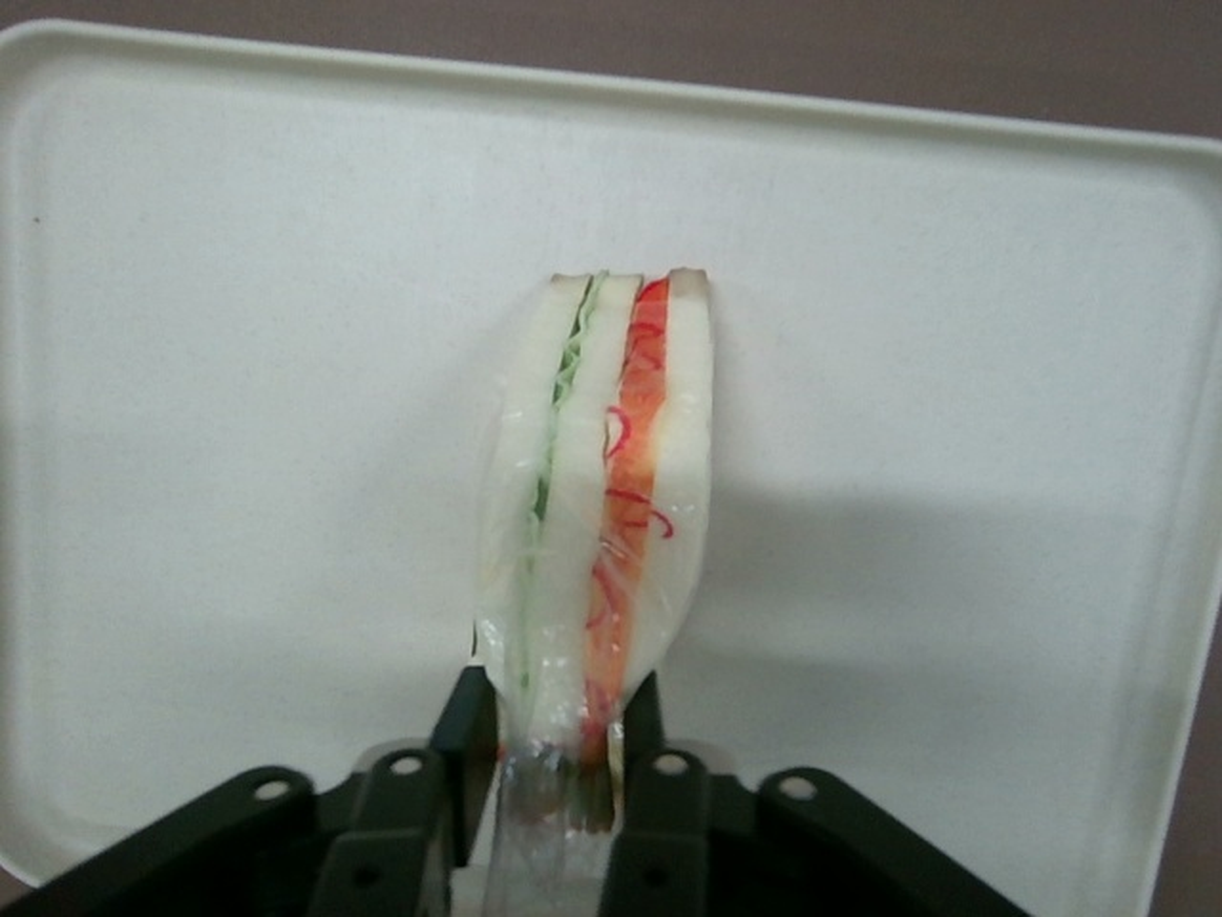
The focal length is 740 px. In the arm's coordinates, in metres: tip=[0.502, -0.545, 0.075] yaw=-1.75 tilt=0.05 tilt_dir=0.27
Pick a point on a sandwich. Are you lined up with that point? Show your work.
Sandwich: pixel (602, 516)
Spot straight below the gripper: (561, 705)
Gap right in the image: about 0.010 m
Gap up in the image: about 0.045 m
Image right, in the arm's axes = (cos(yaw), sin(yaw)) = (cos(-1.75), sin(-1.75)) = (-0.178, -0.984)
Image up, in the arm's axes = (-sin(yaw), cos(yaw)) = (0.984, -0.178)
Move = gap right * image right + gap up * image up = 0.010 * (-0.178, -0.984) + 0.045 * (0.984, -0.178) = (0.043, -0.018) m
New position = tip + move = (0.502, -0.545) + (0.043, -0.018) = (0.545, -0.563) m
Distance to move = sqrt(0.043^2 + (-0.018)^2) = 0.047 m
Lined up (within 0.02 m)? 0.047 >= 0.02, so no
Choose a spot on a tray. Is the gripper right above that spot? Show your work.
Tray: pixel (228, 383)
Spot straight below the gripper: (561, 705)
Gap right in the image: about -0.108 m
Gap up in the image: about 0.072 m
Image right, in the arm's axes = (cos(yaw), sin(yaw)) = (cos(-1.75), sin(-1.75)) = (-0.178, -0.984)
Image up, in the arm's axes = (-sin(yaw), cos(yaw)) = (0.984, -0.178)
Move = gap right * image right + gap up * image up = -0.108 * (-0.178, -0.984) + 0.072 * (0.984, -0.178) = (0.090, 0.093) m
New position = tip + move = (0.502, -0.545) + (0.090, 0.093) = (0.592, -0.452) m
Distance to move = sqrt(0.090^2 + 0.093^2) = 0.129 m
Lined up (within 0.02 m)? 0.129 >= 0.02, so no
